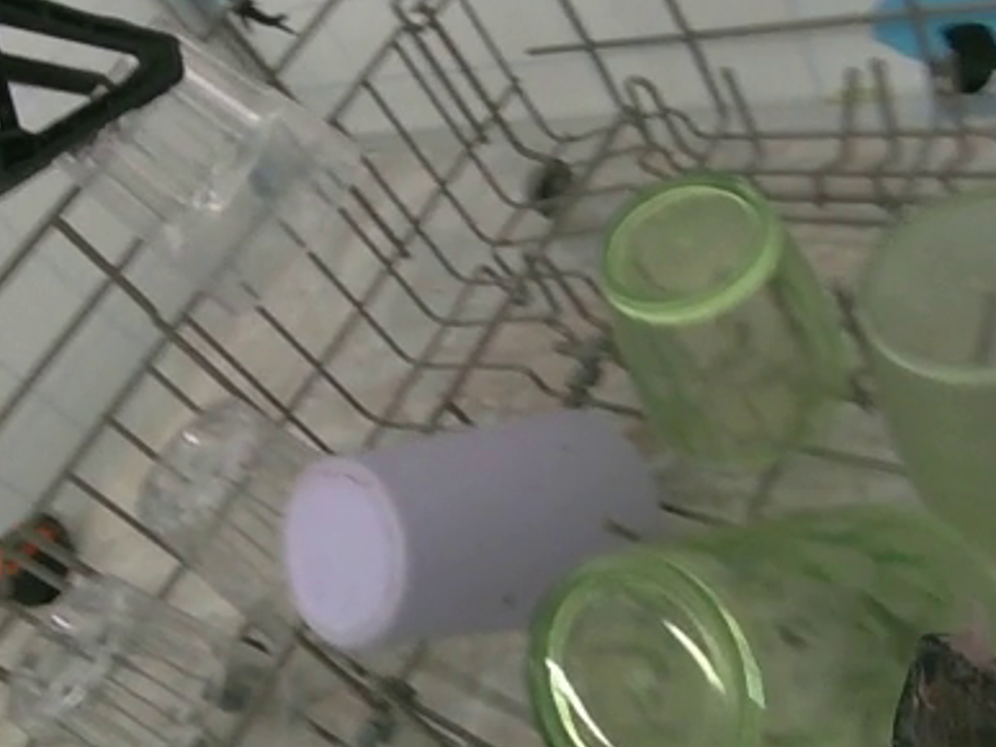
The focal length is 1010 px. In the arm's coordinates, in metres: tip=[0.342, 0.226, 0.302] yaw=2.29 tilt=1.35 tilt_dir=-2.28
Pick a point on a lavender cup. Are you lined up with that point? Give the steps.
Lavender cup: at (456, 521)
Where the gripper would land, going straight down: below the picture
Gap right in the picture ≈ -0.074 m
Gap up in the picture ≈ 0.150 m
Picture right, in the arm's axes = (cos(yaw), sin(yaw)) = (cos(2.29), sin(2.29)) = (-0.659, 0.752)
Picture up, in the arm's axes = (-sin(yaw), cos(yaw)) = (-0.752, -0.659)
Move = gap right · picture right + gap up · picture up = -0.074 · (-0.659, 0.752) + 0.150 · (-0.752, -0.659) = (-0.064, -0.154) m
Target = tip + move = (0.342, 0.226) + (-0.064, -0.154) = (0.278, 0.072) m
Length of the move = √((-0.064)² + (-0.154)²) = 0.167 m
Lined up (within 0.02 m)? 0.167 ≥ 0.02, so no
